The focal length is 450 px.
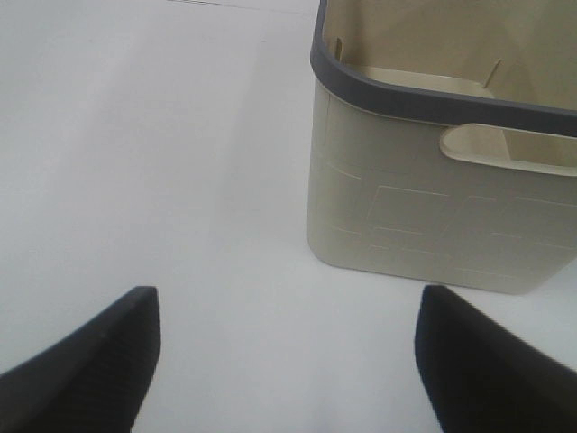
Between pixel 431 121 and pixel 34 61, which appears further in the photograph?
pixel 34 61

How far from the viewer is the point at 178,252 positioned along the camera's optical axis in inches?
16.09

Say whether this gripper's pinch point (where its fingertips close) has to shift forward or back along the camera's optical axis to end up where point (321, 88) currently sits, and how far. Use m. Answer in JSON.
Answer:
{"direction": "forward", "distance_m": 0.144}

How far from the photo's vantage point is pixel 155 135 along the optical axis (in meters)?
0.494

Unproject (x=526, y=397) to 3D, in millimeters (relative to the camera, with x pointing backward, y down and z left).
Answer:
(-72, 31, -38)

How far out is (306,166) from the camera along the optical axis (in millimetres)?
484

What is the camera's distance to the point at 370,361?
1.190ft

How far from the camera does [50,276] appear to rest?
38.4 centimetres

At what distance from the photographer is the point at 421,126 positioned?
25.2 centimetres

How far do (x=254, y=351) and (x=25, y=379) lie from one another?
11.82 inches

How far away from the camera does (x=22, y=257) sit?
0.393 m

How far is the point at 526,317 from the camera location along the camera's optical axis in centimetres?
39.7

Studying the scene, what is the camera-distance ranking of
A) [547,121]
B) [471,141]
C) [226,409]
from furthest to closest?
[471,141], [226,409], [547,121]

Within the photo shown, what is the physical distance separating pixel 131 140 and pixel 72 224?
0.377 ft

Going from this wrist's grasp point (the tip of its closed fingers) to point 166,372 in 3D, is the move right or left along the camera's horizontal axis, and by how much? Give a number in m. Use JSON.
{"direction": "left", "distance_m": 0.093}

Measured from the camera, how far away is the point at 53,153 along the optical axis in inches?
18.37

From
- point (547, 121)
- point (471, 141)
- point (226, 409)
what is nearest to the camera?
point (547, 121)

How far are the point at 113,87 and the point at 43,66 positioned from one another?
0.304 feet

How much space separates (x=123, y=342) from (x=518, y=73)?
20.70 inches

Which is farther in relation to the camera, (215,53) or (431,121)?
(215,53)

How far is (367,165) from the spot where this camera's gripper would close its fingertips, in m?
0.183

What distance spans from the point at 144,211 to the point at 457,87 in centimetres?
41.3

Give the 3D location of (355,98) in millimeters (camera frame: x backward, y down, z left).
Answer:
(-246, -56, -36)

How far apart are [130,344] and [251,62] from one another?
53.3cm

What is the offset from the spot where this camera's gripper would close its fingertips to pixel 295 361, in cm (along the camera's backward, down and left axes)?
(-23.8, 9.6, -0.5)

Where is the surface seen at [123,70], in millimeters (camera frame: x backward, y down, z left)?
(-556, -159, 202)
